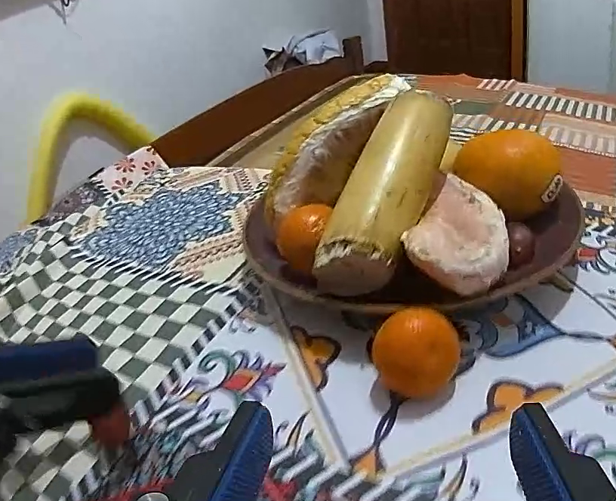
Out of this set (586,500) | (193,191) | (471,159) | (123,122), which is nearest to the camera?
(586,500)

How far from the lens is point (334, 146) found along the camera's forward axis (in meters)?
0.243

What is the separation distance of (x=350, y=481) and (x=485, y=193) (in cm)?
16.3

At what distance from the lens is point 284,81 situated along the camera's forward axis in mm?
1129

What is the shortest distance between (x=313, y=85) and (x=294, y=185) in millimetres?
1076

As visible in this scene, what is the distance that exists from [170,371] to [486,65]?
2737 millimetres

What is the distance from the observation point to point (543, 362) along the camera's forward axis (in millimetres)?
177

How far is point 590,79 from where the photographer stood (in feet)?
5.506

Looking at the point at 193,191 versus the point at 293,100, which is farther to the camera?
the point at 293,100

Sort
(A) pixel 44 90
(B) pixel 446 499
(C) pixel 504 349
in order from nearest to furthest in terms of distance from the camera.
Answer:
(B) pixel 446 499 → (C) pixel 504 349 → (A) pixel 44 90

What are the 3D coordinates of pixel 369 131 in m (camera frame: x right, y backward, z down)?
(0.032, -0.246, -0.065)

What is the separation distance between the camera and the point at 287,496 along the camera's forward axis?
0.149 meters

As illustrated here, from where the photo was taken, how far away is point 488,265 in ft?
0.574

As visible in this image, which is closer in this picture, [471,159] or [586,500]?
[586,500]

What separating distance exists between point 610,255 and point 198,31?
172.6 cm

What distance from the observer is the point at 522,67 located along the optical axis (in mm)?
1827

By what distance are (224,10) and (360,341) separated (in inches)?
72.45

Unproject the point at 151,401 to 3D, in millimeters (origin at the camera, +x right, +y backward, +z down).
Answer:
(-75, -202, 68)

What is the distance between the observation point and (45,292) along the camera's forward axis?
310 millimetres

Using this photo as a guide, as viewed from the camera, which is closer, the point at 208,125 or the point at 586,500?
the point at 586,500

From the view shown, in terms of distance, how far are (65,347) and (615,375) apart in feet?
0.761

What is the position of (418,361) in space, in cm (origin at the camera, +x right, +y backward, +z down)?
(4.0, -16.2, 4.0)

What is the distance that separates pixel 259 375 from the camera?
0.204 metres
